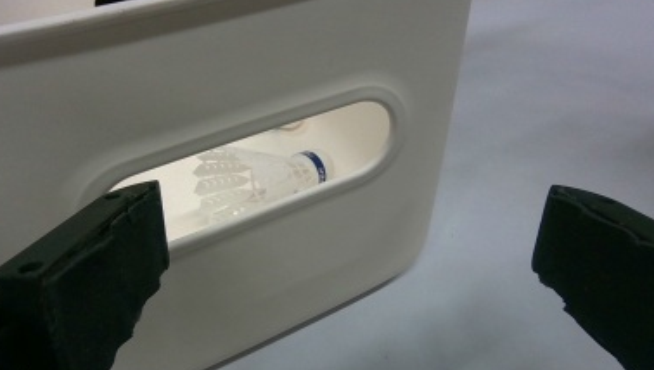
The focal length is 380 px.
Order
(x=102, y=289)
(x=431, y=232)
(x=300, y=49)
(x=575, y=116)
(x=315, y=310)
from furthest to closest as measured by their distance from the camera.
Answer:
(x=575, y=116)
(x=431, y=232)
(x=315, y=310)
(x=300, y=49)
(x=102, y=289)

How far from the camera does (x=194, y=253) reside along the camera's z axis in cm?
12.0

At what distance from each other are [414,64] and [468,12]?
0.078ft

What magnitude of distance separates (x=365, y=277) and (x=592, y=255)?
0.359 ft

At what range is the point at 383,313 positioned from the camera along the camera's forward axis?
179mm

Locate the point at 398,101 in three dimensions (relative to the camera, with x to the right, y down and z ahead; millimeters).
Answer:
(24, -28, 126)

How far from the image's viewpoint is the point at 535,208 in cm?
22.2

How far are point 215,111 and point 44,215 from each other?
5.0 cm

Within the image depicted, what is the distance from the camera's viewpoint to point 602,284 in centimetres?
7.5

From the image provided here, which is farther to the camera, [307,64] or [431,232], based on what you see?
[431,232]

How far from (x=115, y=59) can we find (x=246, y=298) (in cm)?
9.7

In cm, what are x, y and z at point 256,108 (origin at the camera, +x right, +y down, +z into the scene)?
(-1.9, -2.1, 10.2)

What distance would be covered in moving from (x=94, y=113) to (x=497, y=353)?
0.566ft

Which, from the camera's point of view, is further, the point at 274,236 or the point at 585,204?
the point at 274,236

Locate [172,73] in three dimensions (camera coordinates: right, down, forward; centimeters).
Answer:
(-3.6, -2.6, 8.6)

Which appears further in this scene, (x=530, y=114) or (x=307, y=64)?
(x=530, y=114)

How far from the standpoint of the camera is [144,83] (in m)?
0.085

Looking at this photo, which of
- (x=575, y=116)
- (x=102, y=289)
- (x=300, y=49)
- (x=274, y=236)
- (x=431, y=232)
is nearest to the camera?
(x=102, y=289)

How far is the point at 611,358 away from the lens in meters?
0.158

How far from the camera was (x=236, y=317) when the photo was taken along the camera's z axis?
0.483ft

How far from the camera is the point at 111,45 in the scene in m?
0.078

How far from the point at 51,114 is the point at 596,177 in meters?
0.277

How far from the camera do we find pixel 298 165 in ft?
0.804
